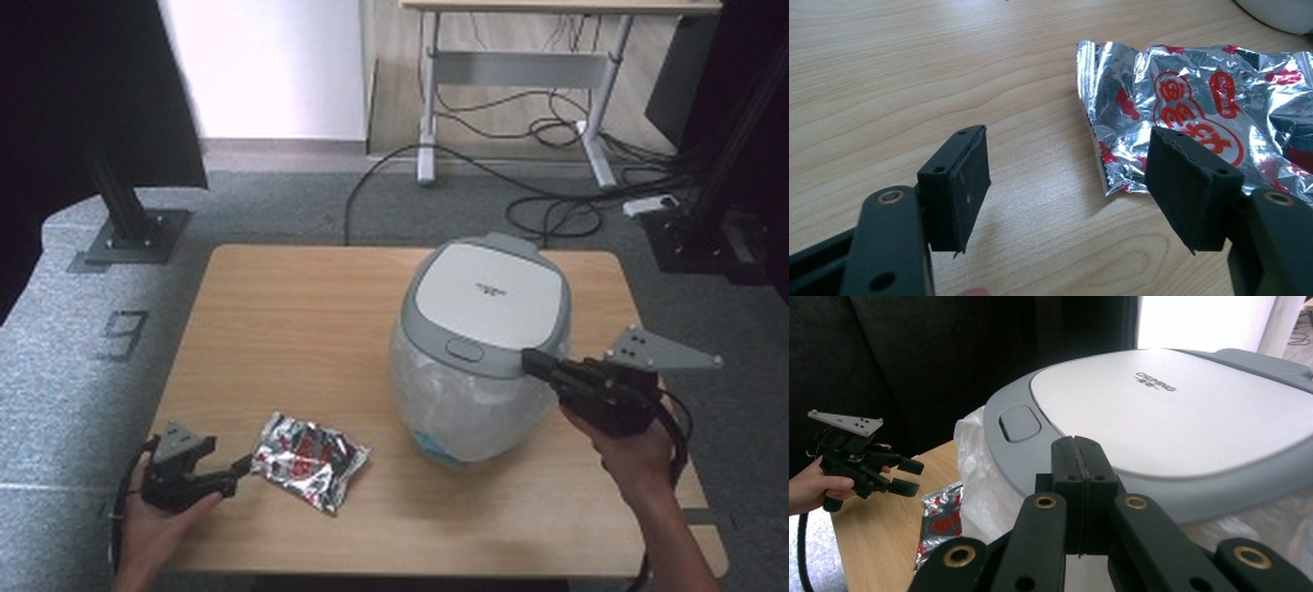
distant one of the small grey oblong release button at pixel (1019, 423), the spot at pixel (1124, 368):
the spot at pixel (1124, 368)
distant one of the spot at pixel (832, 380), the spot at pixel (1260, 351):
the spot at pixel (1260, 351)
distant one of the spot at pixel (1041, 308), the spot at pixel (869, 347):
the spot at pixel (1041, 308)
